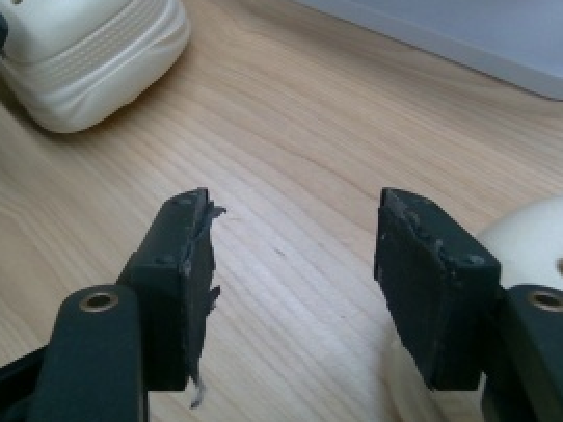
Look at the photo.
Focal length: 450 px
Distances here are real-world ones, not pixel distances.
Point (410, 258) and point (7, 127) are 24 centimetres apart.
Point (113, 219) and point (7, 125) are 10 centimetres apart.
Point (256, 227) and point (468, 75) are 14 centimetres apart.
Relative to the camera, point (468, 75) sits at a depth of 24 centimetres.
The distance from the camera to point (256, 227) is 19 centimetres.
